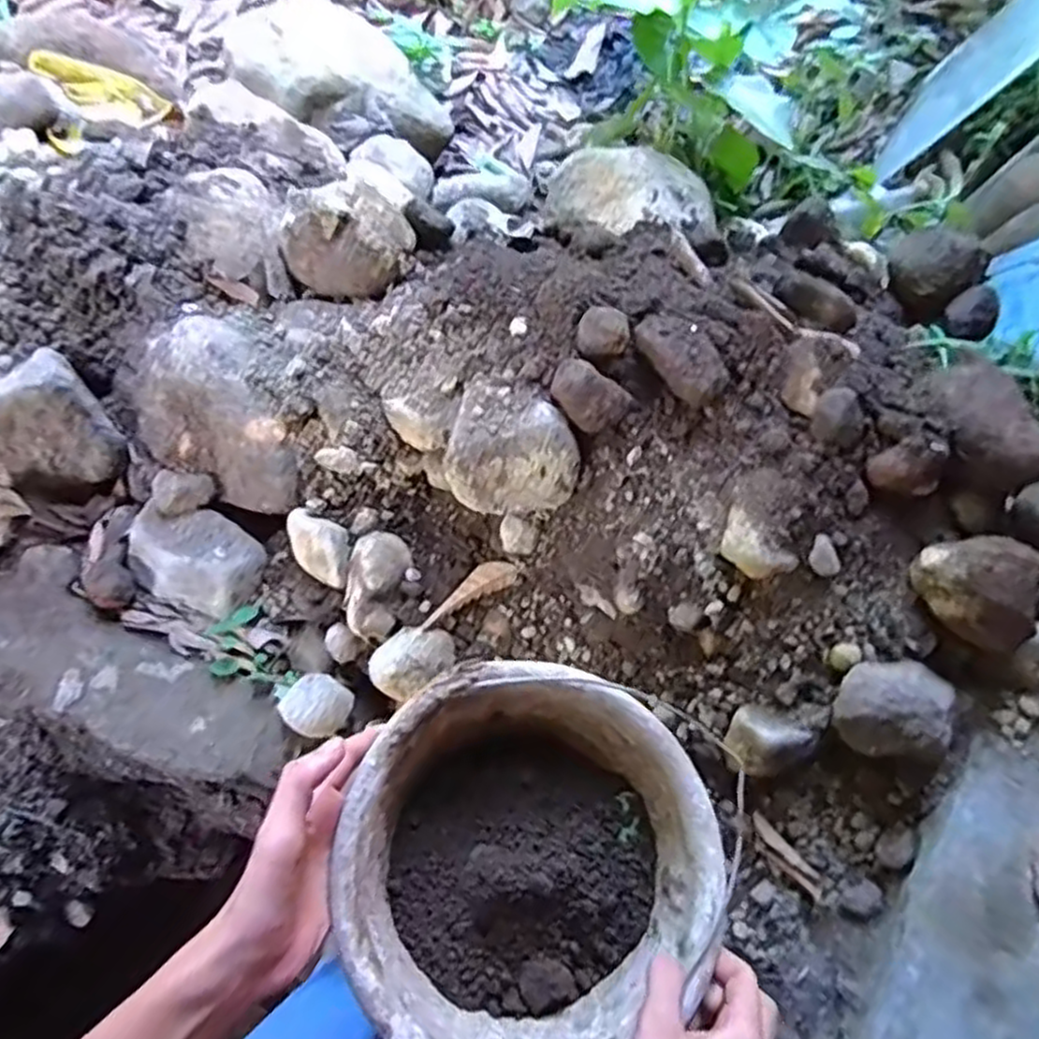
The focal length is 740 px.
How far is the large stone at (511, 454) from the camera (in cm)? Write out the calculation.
Endpoints: (497, 379), (497, 515)
Real size ≈ 13.2 cm
Apparent size = 515 - 379 = 136 px
Distance from the camera = focal length · real size / apparent size = 740 · 13.2 / 136 = 71.8 cm
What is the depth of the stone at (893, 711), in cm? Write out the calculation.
Endpoints: (831, 711), (955, 711)
Real size ≈ 11.2 cm
Apparent size = 955 - 831 = 124 px
Distance from the camera = focal length · real size / apparent size = 740 · 11.2 / 124 = 66.8 cm
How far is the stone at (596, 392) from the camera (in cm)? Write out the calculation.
Endpoints: (557, 366), (619, 421)
Real size ≈ 7.6 cm
Apparent size = √((619 - 557)² + (421 - 366)²) = 83 px
Distance from the camera = focal length · real size / apparent size = 740 · 7.6 / 83 = 67.8 cm
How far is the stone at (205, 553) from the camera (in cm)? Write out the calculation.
Endpoints: (128, 535), (261, 579)
Real size ≈ 16.0 cm
Apparent size = √((261 - 128)² + (579 - 535)²) = 140 px
Distance from the camera = focal length · real size / apparent size = 740 · 16.0 / 140 = 84.6 cm
